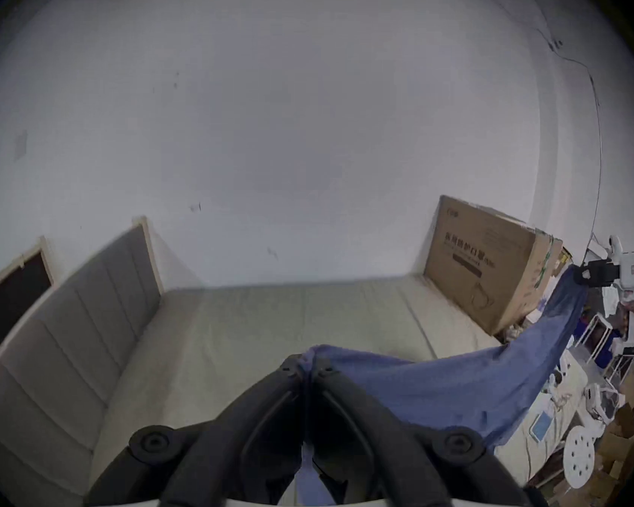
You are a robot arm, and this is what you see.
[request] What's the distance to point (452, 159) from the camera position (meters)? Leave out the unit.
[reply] 0.972
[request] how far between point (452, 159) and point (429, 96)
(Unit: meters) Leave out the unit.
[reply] 0.363
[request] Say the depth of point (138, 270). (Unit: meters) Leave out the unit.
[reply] 0.670
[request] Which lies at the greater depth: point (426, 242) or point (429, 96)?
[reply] point (426, 242)
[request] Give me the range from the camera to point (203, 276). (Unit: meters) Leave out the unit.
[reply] 0.936
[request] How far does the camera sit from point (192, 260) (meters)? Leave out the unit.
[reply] 0.892
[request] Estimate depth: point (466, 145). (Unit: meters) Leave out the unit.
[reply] 0.951
